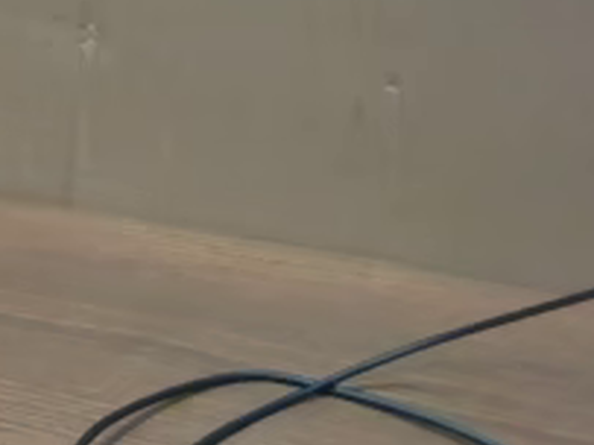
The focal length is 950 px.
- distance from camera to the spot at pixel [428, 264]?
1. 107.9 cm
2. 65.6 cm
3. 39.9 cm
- 2
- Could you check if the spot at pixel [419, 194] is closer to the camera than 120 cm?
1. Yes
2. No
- 1
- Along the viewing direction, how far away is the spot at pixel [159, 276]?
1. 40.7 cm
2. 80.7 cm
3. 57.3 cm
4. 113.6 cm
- 3
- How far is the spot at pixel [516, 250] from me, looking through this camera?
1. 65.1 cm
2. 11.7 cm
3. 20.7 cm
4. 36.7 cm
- 1
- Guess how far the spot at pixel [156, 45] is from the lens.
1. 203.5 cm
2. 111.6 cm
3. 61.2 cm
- 3
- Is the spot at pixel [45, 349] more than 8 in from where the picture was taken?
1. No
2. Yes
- 2
